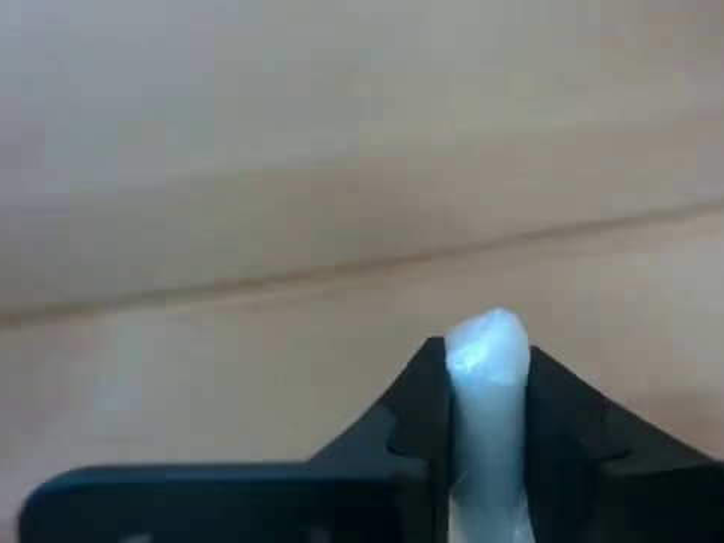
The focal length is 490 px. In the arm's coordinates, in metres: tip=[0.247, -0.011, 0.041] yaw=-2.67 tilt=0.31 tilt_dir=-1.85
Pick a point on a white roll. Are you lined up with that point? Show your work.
White roll: pixel (486, 424)
Going straight down, the gripper lands at: (436, 320)
Offset right in the image ≈ -0.006 m (measured parallel to the ground, though from here the point appears right of the landing spot)
Offset up in the image ≈ -0.004 m
Image right, in the arm's axes = (cos(yaw), sin(yaw)) = (cos(-2.67), sin(-2.67)) = (-0.891, -0.454)
Image up, in the arm's axes = (-sin(yaw), cos(yaw)) = (0.454, -0.891)
Move = offset right × image right + offset up × image up = -0.006 × (-0.891, -0.454) + (-0.004) × (0.454, -0.891) = (0.004, 0.006) m
Goal = tip + move = (0.247, -0.011) + (0.004, 0.006) = (0.251, -0.005) m
Distance to move = √(0.004² + 0.006²) = 0.007 m
Lined up (within 0.02 m)? 0.007 < 0.02, so yes
